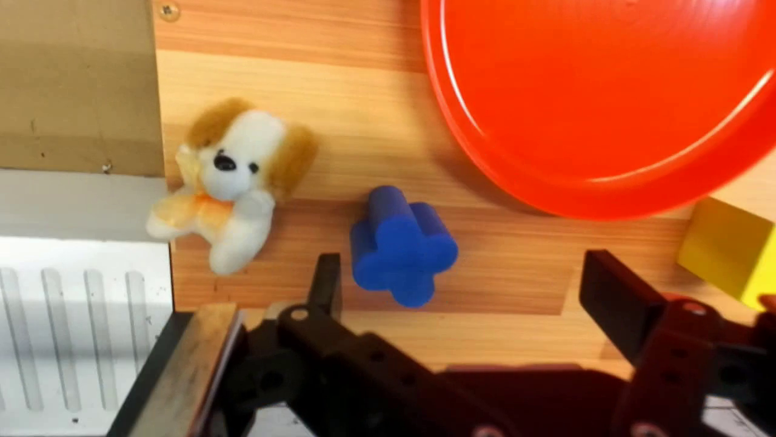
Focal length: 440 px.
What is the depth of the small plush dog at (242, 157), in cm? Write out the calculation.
Real size ≈ 5.7 cm
Endpoints: (198, 234), (269, 113)
Apparent size = sqrt((269 - 198)^2 + (234 - 113)^2) = 140 px
Depth = focal length * real size / apparent size = 440 * 5.7 / 140 = 17.9 cm
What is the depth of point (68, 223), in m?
0.215
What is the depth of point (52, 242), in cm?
20.0
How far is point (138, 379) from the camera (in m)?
0.186
